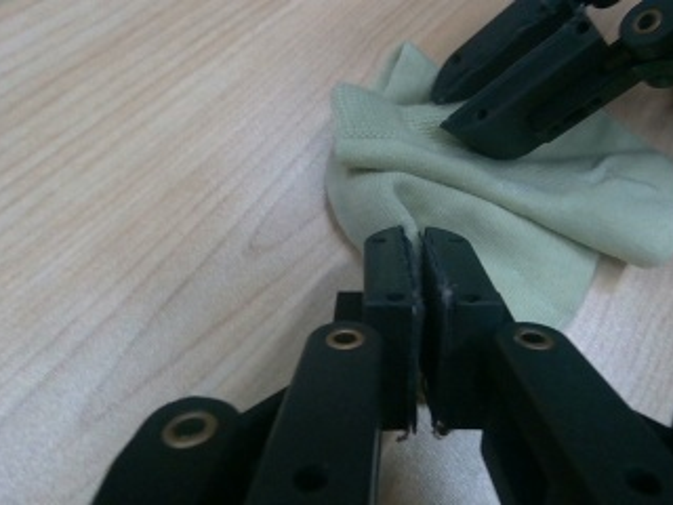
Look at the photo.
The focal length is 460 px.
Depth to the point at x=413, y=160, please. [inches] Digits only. 3.9
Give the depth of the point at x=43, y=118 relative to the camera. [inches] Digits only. 5.1
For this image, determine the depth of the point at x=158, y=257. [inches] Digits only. 4.5
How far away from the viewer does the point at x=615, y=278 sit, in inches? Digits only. 4.6
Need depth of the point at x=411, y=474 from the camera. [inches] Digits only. 3.7
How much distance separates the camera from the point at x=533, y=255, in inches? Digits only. 4.0
